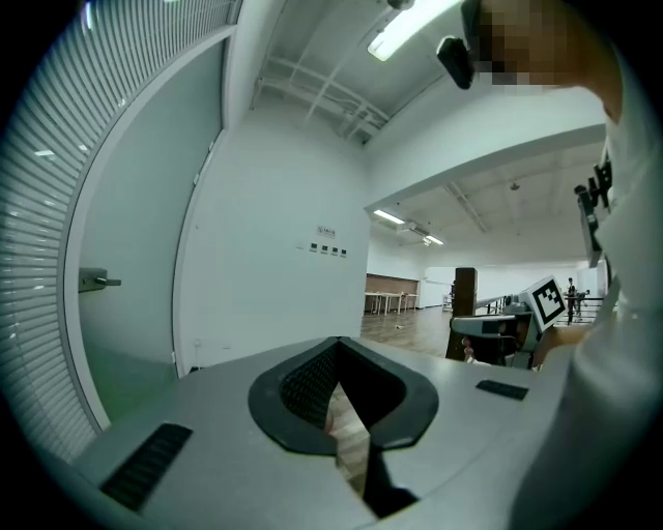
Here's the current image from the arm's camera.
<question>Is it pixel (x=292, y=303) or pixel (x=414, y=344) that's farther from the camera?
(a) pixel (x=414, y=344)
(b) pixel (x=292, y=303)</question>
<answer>a</answer>
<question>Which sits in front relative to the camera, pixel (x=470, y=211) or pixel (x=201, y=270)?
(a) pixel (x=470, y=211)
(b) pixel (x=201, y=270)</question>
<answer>b</answer>
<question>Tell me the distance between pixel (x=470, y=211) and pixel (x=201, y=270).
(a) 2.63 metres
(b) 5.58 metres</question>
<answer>b</answer>
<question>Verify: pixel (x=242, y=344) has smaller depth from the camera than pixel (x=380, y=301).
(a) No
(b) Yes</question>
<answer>b</answer>
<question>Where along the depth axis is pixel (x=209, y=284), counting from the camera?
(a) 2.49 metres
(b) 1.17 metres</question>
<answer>b</answer>
